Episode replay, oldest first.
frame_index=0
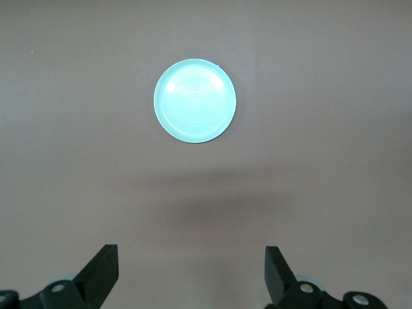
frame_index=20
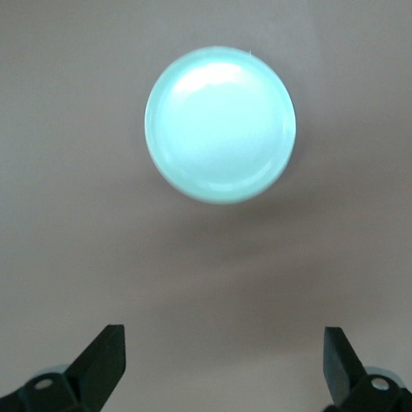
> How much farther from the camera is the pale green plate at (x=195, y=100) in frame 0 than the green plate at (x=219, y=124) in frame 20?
138 mm.
